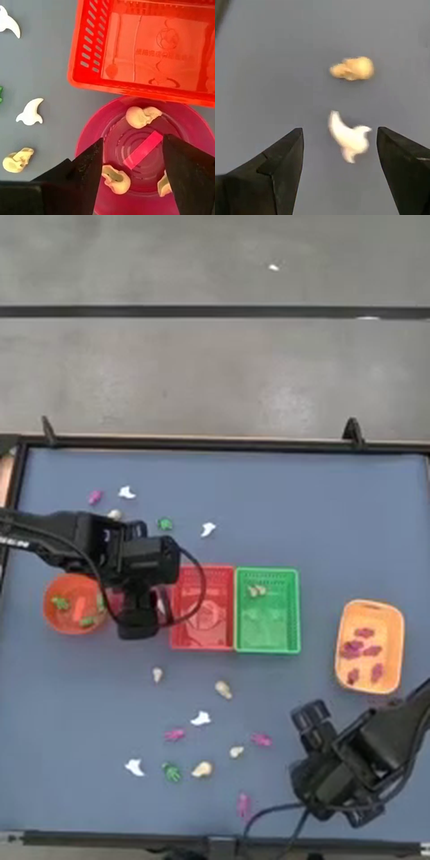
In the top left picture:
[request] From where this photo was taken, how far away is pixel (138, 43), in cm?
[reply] 19.7cm
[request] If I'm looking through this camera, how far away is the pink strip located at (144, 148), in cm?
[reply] 19.8cm
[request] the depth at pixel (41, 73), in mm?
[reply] 215mm
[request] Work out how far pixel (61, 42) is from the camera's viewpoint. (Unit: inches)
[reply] 8.3in
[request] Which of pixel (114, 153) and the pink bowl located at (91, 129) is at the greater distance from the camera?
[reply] pixel (114, 153)
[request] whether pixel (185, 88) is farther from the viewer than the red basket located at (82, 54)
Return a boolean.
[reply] true
